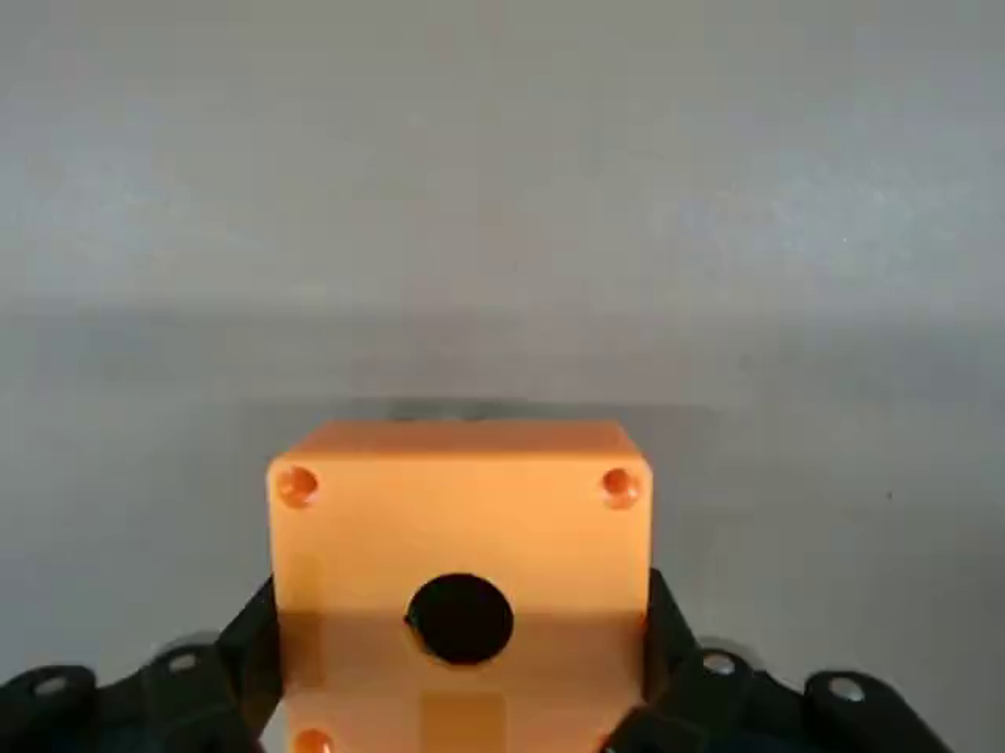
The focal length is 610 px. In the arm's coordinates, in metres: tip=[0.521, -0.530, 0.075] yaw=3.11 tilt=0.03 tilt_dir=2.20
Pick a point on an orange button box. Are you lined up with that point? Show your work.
Orange button box: at (459, 563)
Where the gripper would land: (473, 582)
Offset right in the image: about -0.001 m
Offset up in the image: about 0.020 m
Image right, in the arm's axes = (cos(yaw), sin(yaw)) = (cos(3.11), sin(3.11)) = (-1.000, 0.032)
Image up, in the arm's axes = (-sin(yaw), cos(yaw)) = (-0.032, -1.000)
Move = offset right * image right + offset up * image up = -0.001 * (-1.000, 0.032) + 0.020 * (-0.032, -1.000) = (0.000, -0.020) m
New position = tip + move = (0.521, -0.530) + (0.000, -0.020) = (0.521, -0.550) m
Distance to move = sqrt(0.000^2 + (-0.020)^2) = 0.02000 m
Lined up (within 0.02 m)? 0.02000 >= 0.02, so no
